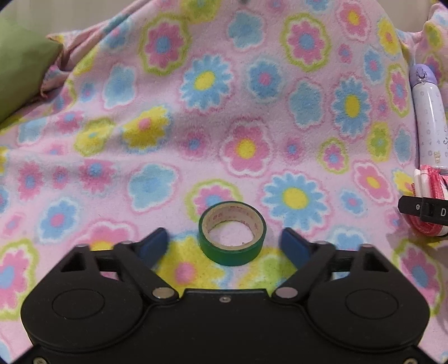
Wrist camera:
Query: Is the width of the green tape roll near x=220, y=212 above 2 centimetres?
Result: yes
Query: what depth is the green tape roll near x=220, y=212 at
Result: 16 centimetres
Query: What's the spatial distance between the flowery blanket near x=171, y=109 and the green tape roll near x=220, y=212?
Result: 13 centimetres
